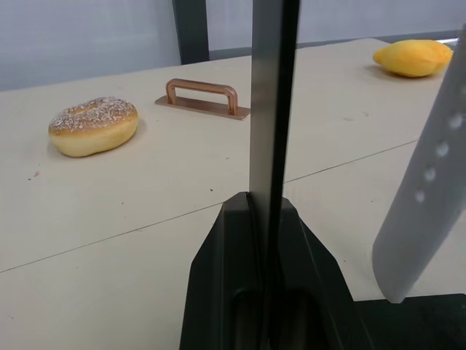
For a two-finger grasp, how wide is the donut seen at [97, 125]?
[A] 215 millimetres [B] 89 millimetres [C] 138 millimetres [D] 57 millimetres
[B] 89 millimetres
